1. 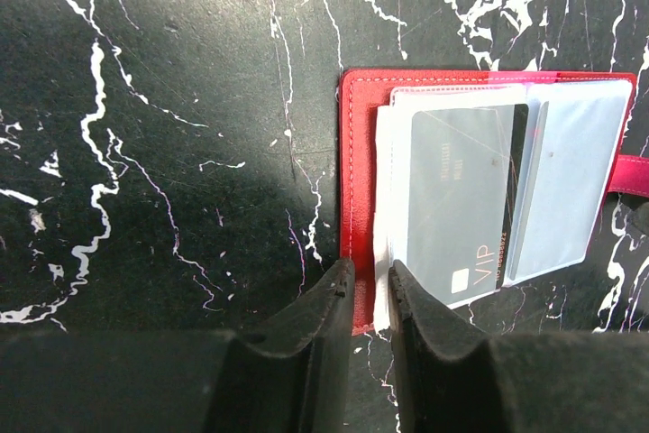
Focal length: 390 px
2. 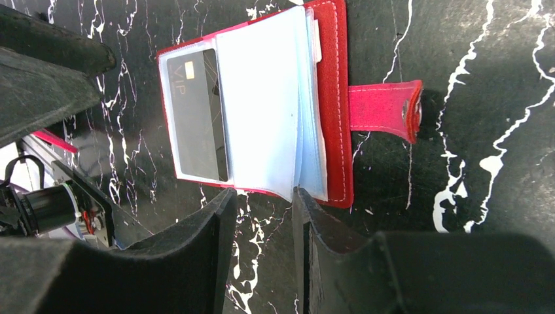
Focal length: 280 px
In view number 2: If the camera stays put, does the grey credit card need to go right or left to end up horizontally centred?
Right
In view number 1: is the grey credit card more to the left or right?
Right
